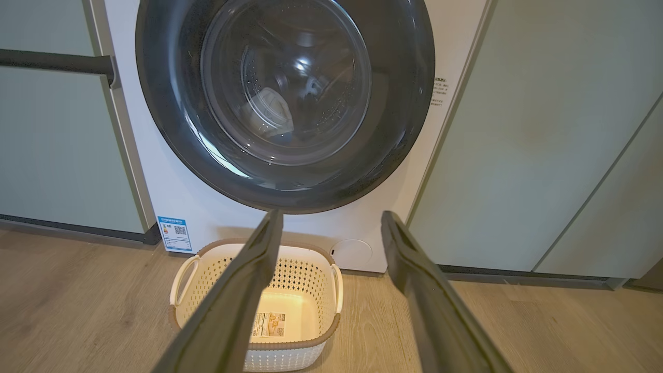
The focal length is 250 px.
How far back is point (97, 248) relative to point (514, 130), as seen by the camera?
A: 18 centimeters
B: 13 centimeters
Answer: A
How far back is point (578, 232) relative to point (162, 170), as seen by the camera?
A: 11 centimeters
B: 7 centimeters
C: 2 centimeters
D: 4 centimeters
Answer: A
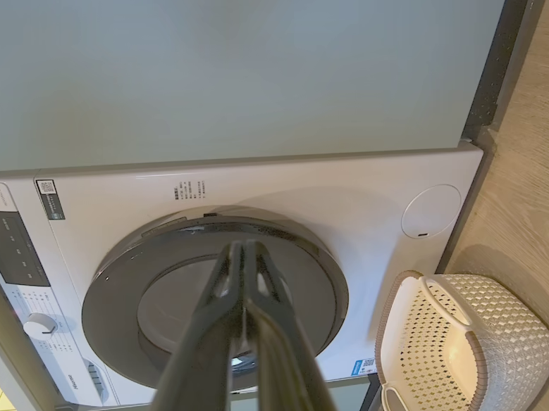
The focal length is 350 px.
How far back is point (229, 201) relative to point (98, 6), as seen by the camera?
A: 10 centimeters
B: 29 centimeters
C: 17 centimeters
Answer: C
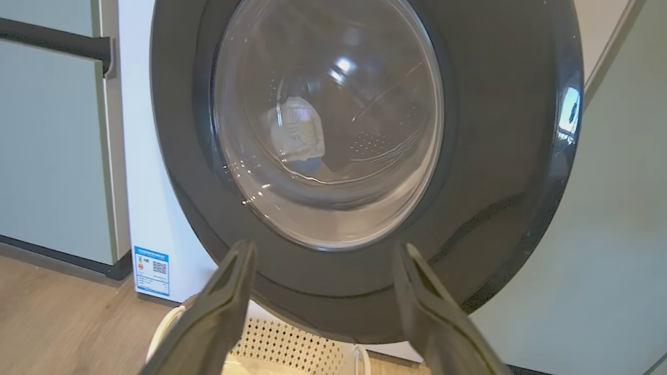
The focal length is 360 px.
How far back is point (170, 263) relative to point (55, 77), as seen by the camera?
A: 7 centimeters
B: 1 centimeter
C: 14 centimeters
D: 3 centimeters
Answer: C
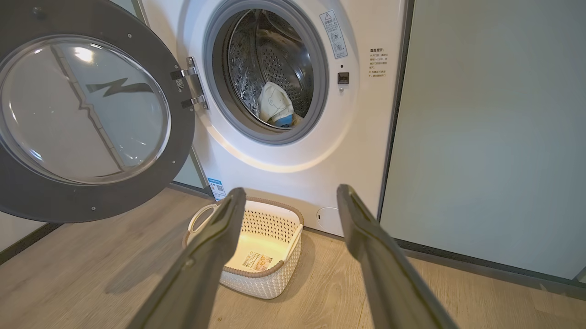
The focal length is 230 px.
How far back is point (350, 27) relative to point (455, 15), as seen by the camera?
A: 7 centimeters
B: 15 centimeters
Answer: A
